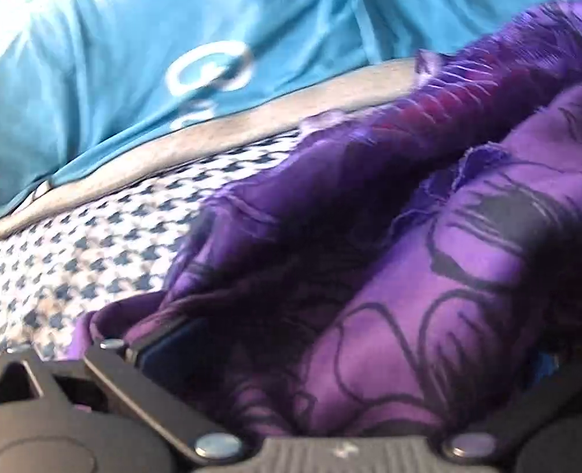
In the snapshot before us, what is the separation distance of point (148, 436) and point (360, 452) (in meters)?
0.035

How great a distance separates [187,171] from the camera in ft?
1.043

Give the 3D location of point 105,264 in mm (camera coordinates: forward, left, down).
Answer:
(278, 128, 20)

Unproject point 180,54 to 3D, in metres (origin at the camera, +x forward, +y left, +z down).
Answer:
(0.316, 0.091, -0.143)

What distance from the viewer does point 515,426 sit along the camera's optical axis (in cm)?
6.1

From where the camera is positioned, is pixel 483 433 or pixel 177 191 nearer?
pixel 483 433

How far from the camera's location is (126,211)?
0.311 metres

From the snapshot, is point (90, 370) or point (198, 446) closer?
point (198, 446)

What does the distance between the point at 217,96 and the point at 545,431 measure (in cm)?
31.8

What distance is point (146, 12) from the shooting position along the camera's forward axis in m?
0.300

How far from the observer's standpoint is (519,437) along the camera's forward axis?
0.058m

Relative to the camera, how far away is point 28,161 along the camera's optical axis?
38.3 cm

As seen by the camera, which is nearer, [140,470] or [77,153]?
[140,470]

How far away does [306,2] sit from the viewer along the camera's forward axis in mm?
281

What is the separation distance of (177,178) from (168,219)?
44 millimetres

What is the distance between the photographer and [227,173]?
0.293 meters

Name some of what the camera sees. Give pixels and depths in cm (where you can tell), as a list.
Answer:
- crumpled purple garment (538, 189)
- blue-and-white houndstooth mat (64, 275): 28.1 cm

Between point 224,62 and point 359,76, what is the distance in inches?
4.09
